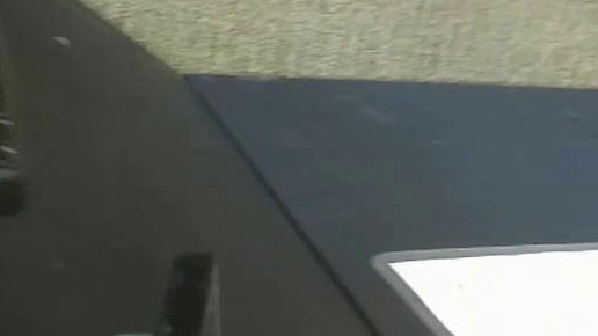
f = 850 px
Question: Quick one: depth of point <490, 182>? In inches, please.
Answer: 29.6 inches

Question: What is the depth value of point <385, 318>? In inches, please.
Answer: 19.5 inches

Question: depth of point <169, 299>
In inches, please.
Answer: 5.4 inches

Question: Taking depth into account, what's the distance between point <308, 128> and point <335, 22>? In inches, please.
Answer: 10.1 inches

